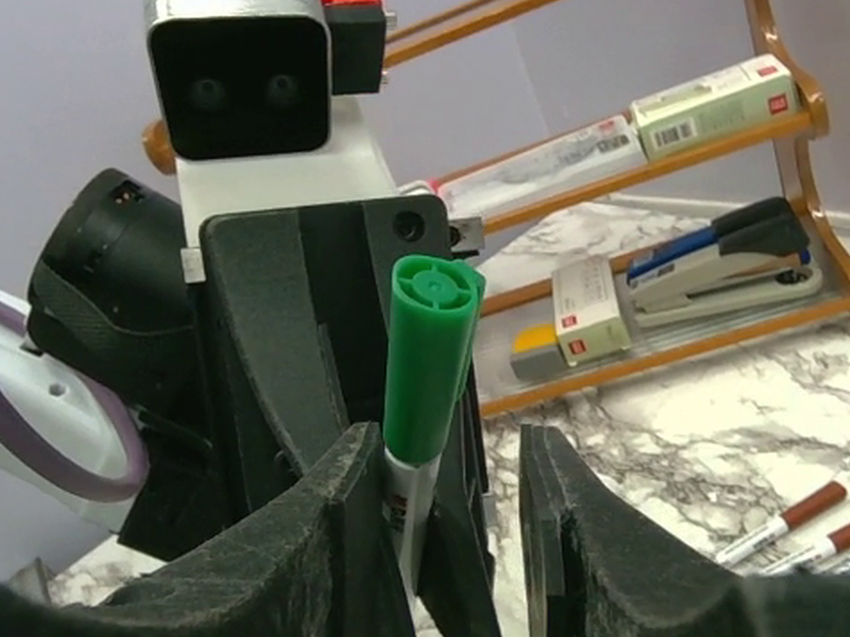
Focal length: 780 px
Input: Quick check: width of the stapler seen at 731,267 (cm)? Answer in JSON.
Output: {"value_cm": 7.3}
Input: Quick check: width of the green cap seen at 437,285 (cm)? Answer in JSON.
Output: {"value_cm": 1.1}
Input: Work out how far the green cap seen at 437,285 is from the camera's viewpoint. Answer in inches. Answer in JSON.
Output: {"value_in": 4.0}
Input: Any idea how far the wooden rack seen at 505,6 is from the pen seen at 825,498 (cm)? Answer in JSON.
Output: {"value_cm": 38.8}
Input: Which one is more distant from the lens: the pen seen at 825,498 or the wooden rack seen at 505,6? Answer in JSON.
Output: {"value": "wooden rack"}
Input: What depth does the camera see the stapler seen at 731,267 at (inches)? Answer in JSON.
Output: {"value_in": 24.5}
